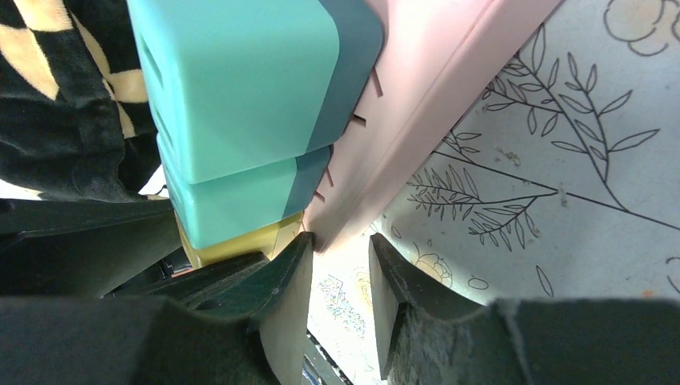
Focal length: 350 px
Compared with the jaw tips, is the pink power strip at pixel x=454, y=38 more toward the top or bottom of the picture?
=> Top
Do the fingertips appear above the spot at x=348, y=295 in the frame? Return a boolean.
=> True
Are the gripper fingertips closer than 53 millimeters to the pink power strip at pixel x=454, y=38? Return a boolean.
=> False
